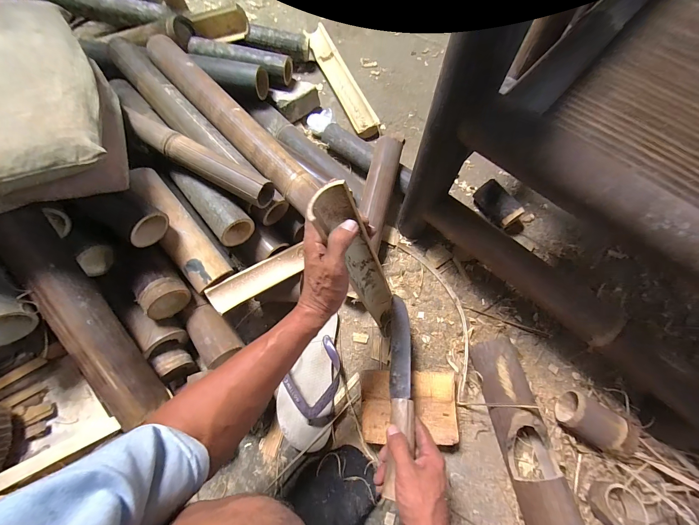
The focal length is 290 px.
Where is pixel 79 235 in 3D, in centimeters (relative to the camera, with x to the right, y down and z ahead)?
(-45.7, -4.5, 49.8)

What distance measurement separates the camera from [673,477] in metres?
0.485

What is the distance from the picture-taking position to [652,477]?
0.488 meters

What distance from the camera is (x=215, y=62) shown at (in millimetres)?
690

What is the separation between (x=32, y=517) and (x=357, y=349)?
48.0cm

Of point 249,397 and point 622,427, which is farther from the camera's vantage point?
point 622,427

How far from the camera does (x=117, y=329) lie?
1.416ft

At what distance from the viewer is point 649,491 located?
18.83 inches

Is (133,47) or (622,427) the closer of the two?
(622,427)

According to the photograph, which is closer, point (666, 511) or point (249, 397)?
point (249, 397)

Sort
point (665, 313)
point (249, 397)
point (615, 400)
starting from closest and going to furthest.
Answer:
point (249, 397) < point (615, 400) < point (665, 313)

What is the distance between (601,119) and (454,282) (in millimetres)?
358

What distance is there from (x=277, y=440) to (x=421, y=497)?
0.889 ft

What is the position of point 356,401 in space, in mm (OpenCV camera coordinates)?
(13, 257, 544)

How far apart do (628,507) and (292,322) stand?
62.2 centimetres

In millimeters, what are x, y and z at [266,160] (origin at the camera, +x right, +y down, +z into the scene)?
(-158, -194, 559)

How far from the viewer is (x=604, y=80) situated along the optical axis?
1.280 feet

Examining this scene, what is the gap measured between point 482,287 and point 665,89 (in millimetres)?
398

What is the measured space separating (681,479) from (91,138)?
3.319 feet

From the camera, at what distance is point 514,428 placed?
48.6 centimetres

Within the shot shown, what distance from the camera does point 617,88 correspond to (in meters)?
0.386

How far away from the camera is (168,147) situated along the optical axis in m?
0.528

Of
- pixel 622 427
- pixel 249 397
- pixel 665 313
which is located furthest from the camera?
pixel 665 313
